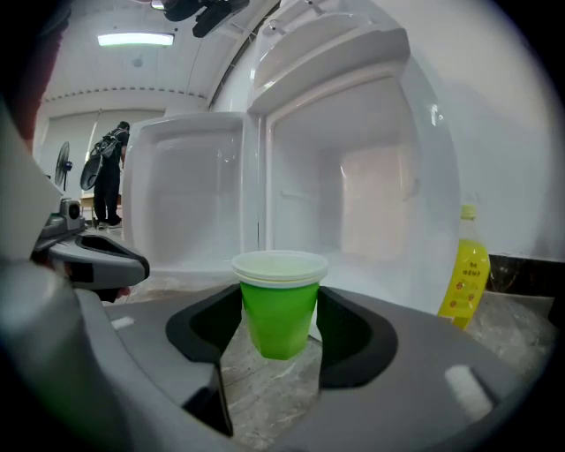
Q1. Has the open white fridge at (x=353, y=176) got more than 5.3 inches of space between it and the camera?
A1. yes

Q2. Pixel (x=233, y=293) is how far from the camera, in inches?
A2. roughly 3.2 inches

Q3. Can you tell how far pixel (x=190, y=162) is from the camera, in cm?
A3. roughly 24.3 centimetres

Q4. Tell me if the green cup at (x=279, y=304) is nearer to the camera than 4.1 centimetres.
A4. no

